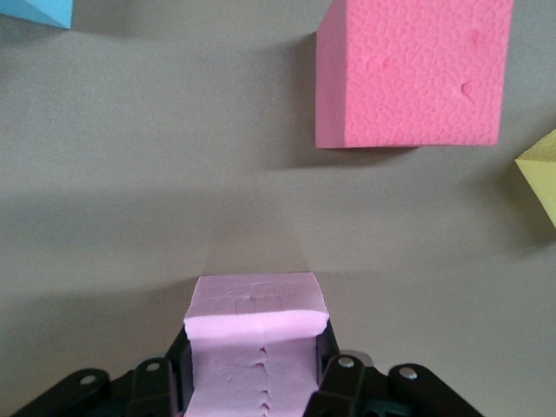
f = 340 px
Question: Estimate how far from the lens pixel (269, 317) is.
Answer: About 0.135 m.

Question: Tell me the distance from the viewpoint to pixel (109, 352).
Answer: About 0.193 m.

Question: I'm wondering how far pixel (249, 280) is from pixel (478, 291).
Answer: About 0.141 m.

Question: Tell me how far into the scene pixel (493, 302) sits, measured from the camera.
Answer: About 0.207 m.

Question: How far is pixel (495, 188) from me, looking through this camera?
Answer: About 0.192 m.

Question: Depth check: is pixel (249, 280) in front of pixel (478, 291) from the camera's point of view? Write 1 for yes and 0 for no.
Answer: 1

Question: Range to pixel (65, 289)?
Answer: About 0.183 m.

